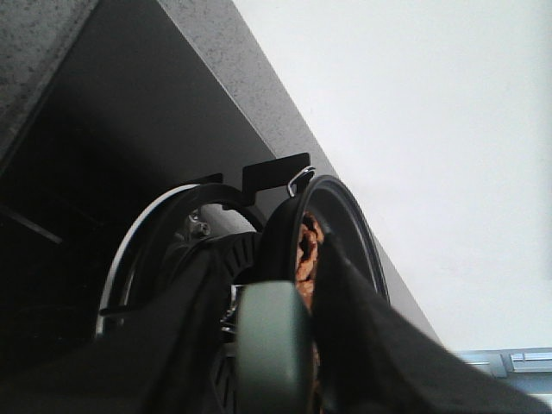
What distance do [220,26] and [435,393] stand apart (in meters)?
0.333

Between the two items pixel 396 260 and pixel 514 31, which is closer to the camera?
pixel 514 31

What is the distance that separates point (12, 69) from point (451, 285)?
784mm

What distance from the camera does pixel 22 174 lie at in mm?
172

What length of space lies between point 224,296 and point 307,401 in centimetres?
5.5

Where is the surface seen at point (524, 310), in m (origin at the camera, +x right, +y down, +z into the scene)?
(0.493, 0.245, 0.847)

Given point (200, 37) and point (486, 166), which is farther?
point (486, 166)

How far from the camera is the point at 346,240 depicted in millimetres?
286

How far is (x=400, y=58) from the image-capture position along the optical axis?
1.320 ft

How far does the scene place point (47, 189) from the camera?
7.11 inches

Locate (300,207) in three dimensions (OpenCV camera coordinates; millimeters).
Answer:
(11, 9, 191)

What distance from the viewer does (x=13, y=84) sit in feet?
0.583

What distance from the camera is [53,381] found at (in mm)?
62

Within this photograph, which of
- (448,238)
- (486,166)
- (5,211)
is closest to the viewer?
(5,211)

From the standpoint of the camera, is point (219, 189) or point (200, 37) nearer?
point (219, 189)

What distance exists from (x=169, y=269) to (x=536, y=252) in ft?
2.129

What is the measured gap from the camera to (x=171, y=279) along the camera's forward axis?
0.666ft

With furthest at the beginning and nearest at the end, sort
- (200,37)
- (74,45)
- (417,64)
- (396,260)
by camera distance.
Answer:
(396,260)
(417,64)
(200,37)
(74,45)

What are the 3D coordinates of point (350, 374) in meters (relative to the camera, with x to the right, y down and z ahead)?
(0.015, 0.038, 0.086)

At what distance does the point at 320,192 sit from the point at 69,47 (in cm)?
14.9

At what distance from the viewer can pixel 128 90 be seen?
0.775 feet

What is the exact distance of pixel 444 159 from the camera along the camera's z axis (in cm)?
51.1

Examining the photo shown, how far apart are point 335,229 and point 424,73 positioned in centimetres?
22.1
